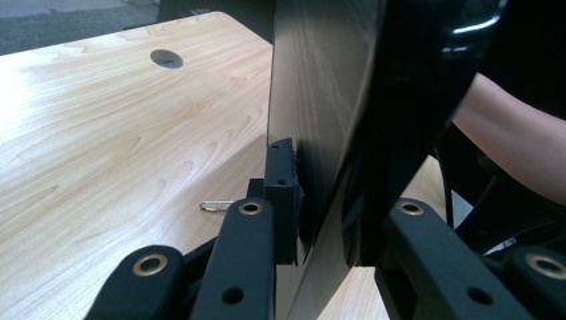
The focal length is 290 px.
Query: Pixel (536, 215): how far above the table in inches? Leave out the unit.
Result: 3.2
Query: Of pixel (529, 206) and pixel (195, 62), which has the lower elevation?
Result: pixel (195, 62)
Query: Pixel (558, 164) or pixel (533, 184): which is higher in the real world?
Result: pixel (558, 164)
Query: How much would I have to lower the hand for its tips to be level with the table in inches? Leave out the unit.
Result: 8.1
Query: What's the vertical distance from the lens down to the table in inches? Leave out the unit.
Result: 11.0
